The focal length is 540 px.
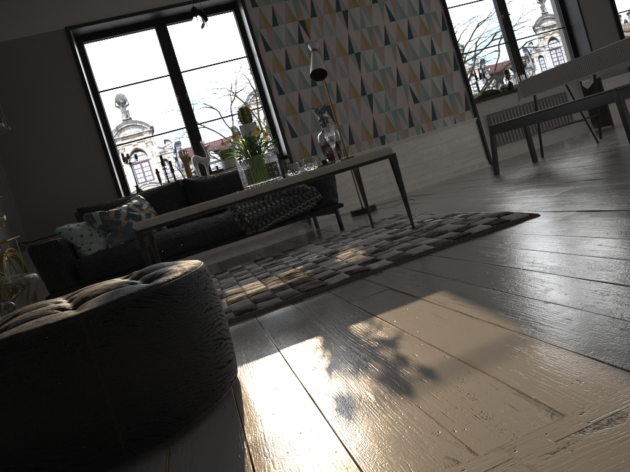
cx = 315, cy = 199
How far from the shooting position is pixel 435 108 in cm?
635

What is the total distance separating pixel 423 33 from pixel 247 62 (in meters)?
32.1

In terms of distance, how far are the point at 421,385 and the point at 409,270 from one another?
1.08 meters

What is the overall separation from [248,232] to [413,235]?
1.56 meters

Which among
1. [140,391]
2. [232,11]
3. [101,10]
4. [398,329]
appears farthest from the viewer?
[232,11]

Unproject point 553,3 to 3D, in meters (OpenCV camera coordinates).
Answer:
(3.16, -2.59, 7.20)

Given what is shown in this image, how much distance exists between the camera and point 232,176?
466 cm

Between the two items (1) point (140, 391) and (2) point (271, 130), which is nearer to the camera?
(1) point (140, 391)

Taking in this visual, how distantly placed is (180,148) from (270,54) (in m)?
31.1

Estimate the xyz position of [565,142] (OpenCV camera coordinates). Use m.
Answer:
(3.02, -0.68, 6.58)

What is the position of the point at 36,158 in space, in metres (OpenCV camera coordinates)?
(-2.74, -0.40, 5.35)

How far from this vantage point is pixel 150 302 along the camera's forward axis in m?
1.18

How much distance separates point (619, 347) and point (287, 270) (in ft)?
7.03

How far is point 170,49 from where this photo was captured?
5.87m

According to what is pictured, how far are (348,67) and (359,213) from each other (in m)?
1.89

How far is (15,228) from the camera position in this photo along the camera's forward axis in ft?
16.8

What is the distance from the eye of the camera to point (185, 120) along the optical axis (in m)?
5.88

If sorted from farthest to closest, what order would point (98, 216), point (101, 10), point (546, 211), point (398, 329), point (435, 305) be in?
point (101, 10)
point (98, 216)
point (546, 211)
point (435, 305)
point (398, 329)

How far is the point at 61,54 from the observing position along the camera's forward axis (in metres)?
5.43

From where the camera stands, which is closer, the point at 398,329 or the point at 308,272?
the point at 398,329

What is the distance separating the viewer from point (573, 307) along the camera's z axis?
1257mm

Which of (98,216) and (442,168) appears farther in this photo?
(442,168)

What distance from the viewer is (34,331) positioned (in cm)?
107
